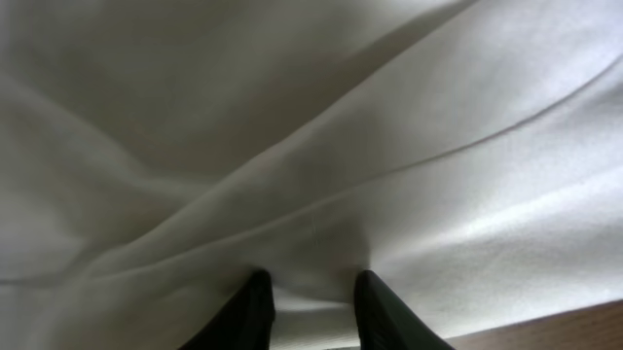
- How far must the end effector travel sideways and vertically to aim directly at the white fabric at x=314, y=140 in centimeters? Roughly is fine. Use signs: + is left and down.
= +0, -4
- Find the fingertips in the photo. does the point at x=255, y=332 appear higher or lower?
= lower
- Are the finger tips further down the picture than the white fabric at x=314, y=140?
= yes
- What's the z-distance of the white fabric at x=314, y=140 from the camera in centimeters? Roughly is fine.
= 8
